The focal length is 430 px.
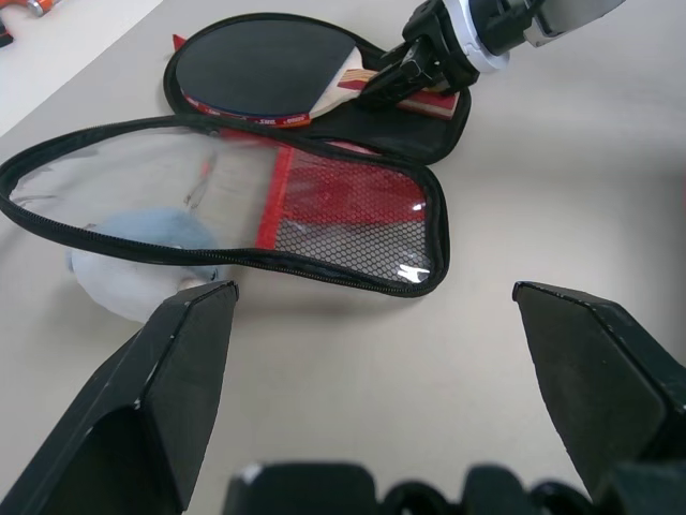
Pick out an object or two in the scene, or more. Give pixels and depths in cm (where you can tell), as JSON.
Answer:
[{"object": "case", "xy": [322, 203], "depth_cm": 26.8}, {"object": "grey-white round charm", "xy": [129, 267]}]

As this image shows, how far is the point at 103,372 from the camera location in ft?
0.203

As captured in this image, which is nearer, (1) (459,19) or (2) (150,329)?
(2) (150,329)

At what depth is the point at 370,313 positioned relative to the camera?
241 millimetres

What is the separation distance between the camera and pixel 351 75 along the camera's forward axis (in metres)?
0.335

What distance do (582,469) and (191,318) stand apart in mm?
75

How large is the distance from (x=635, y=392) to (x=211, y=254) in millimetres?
173

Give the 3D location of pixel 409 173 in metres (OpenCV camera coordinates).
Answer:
(0.044, -0.058, 0.284)

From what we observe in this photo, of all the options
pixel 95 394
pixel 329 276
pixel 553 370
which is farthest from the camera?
pixel 329 276

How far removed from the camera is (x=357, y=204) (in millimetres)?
269

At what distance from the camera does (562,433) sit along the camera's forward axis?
8.2 cm

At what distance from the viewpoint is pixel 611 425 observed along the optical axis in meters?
0.068

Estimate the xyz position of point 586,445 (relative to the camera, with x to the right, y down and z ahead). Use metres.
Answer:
(0.043, 0.034, 0.074)

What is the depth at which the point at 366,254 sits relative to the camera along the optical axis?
248 mm

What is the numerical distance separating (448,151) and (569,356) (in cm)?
24.2

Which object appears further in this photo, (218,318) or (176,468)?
(218,318)

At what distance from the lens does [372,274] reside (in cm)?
23.8

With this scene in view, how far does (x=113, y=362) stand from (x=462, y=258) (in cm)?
22.4
